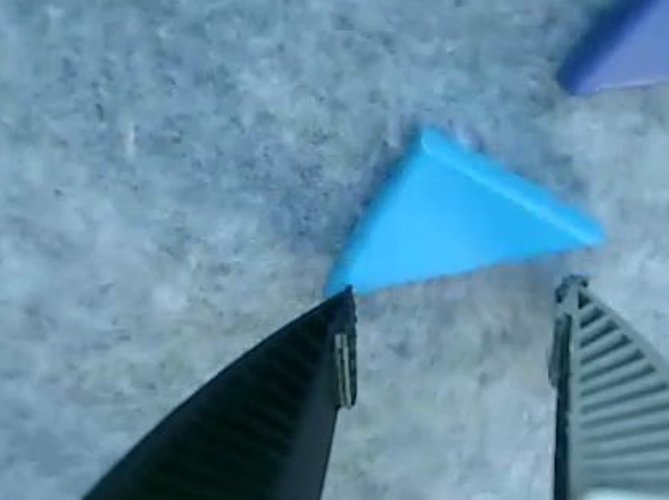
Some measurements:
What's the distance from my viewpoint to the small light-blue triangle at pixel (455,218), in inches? 4.4 inches
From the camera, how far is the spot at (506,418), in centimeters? 14.3 centimeters
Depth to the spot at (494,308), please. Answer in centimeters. 12.9 centimeters
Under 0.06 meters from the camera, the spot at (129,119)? no
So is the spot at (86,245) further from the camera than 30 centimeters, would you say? no
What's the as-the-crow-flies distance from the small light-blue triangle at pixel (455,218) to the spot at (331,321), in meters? 0.026 meters
